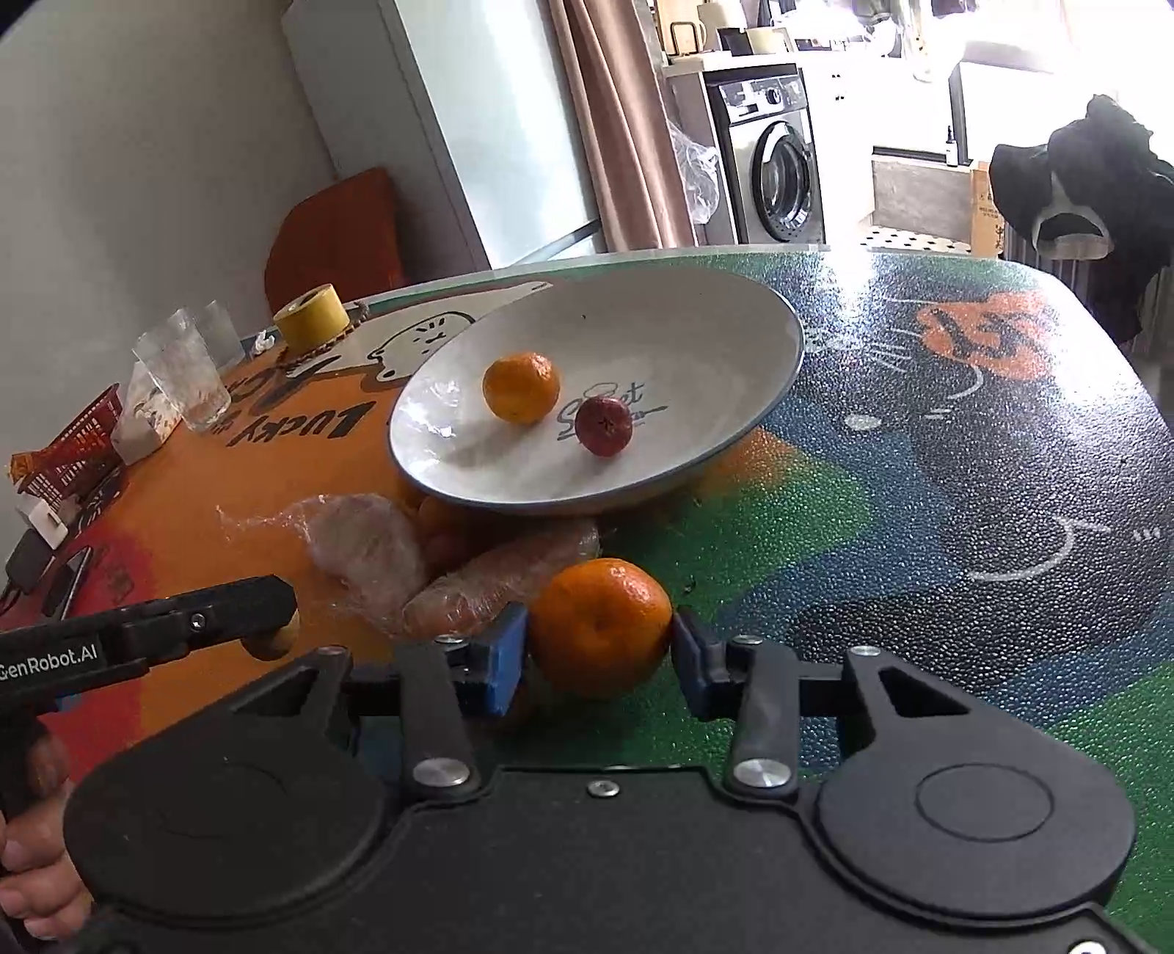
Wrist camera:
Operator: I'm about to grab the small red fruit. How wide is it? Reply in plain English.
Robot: The breadth of the small red fruit is about 1.0 in.
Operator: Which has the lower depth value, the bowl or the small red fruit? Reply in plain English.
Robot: In this photo, of the bowl and the small red fruit, the one closer to the camera is the small red fruit.
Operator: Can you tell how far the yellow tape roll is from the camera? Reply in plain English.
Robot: Seen from the camera, the yellow tape roll lies at a depth of 20.2 in.
